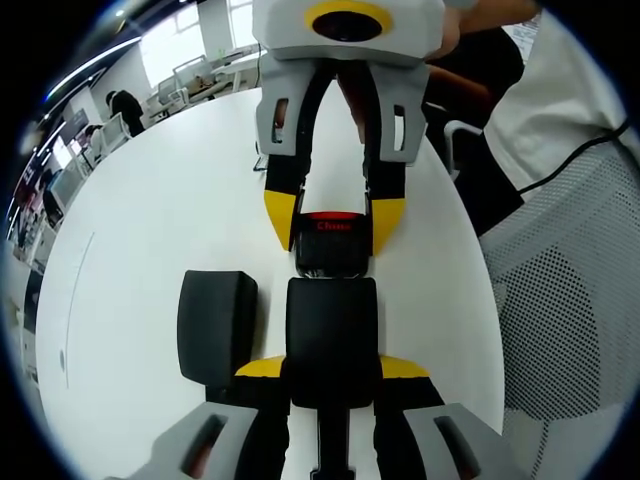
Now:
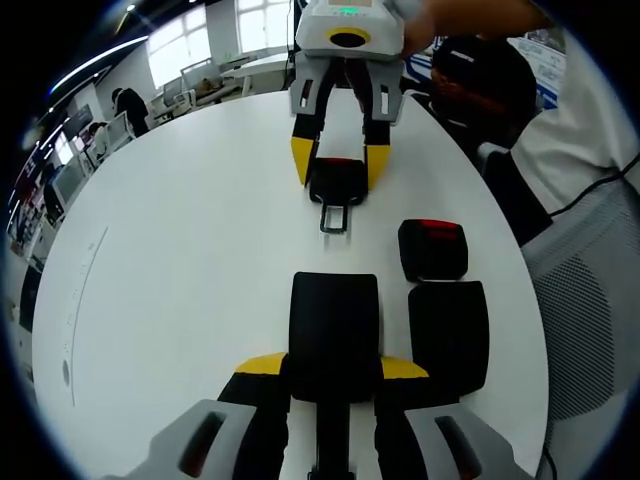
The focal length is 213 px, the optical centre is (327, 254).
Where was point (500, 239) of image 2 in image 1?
[454, 225]
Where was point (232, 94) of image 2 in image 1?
[224, 90]
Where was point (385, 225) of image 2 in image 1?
hidden
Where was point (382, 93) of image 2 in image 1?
moved
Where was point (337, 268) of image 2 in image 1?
[241, 259]
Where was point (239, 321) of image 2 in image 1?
[163, 305]
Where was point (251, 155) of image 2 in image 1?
[201, 155]
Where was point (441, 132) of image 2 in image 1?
hidden
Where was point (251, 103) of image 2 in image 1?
[220, 102]
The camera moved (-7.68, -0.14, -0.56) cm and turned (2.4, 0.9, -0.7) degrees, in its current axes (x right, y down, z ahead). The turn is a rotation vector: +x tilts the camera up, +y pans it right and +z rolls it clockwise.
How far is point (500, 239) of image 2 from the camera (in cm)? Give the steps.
Match in image 1: (454, 225)
Lens distortion: too large to triangulate
Estimated depth ≈ 17.8 cm
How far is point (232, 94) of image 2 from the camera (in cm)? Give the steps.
Match in image 1: (224, 90)
Lens distortion: too large to triangulate
Estimated depth ≈ 152.6 cm
